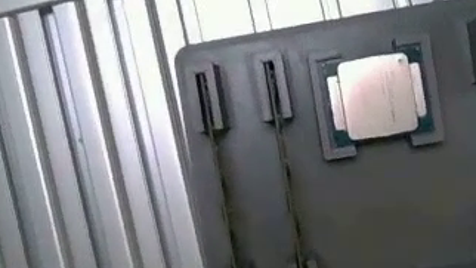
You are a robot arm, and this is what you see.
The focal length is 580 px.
**Question:** Which side, right or left, should the arm veer to avoid clipping the square silver processor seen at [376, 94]?
[A] left
[B] right
**Answer:** A

**Question:** Does the left side of the frame lie nearer to the square silver processor than the right side does?
[A] yes
[B] no
**Answer:** B

